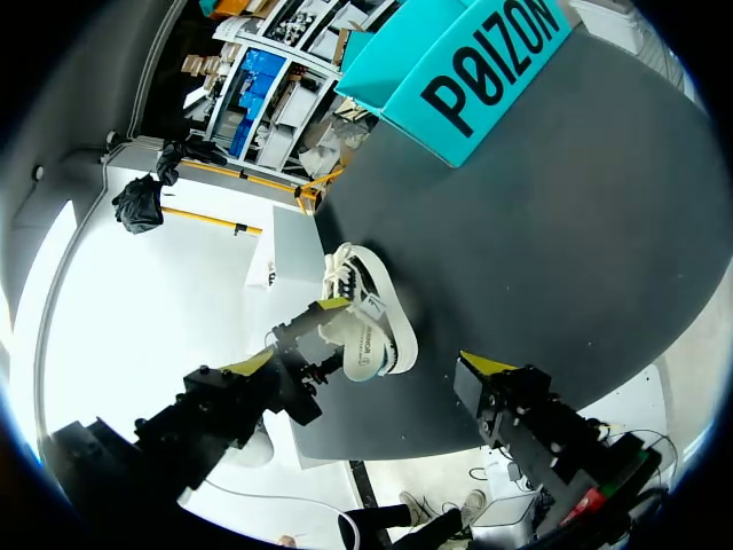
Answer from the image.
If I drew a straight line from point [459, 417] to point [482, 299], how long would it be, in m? 0.154 metres
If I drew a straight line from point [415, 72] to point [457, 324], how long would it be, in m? 0.309 metres
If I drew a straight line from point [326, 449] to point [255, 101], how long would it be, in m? 2.386 metres
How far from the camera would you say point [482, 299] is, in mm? 266 millimetres
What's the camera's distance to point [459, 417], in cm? 25.2 centimetres
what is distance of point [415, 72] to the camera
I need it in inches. 7.7 inches
